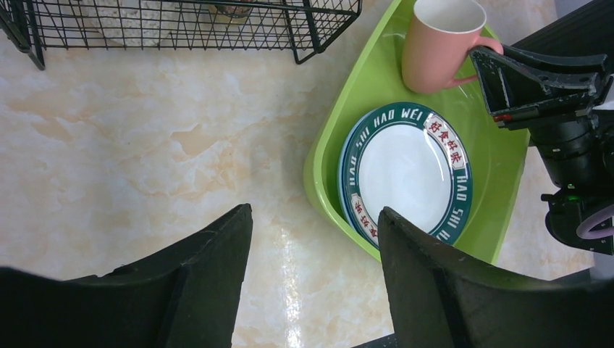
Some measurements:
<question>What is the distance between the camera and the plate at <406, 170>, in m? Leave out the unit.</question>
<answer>0.411</answer>
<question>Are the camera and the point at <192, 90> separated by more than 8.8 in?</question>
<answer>yes</answer>
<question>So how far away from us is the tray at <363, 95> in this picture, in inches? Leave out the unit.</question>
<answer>16.3</answer>
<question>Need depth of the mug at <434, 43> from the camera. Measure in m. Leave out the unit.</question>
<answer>0.355</answer>
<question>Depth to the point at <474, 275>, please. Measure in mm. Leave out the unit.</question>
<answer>71</answer>
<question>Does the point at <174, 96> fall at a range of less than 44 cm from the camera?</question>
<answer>yes</answer>
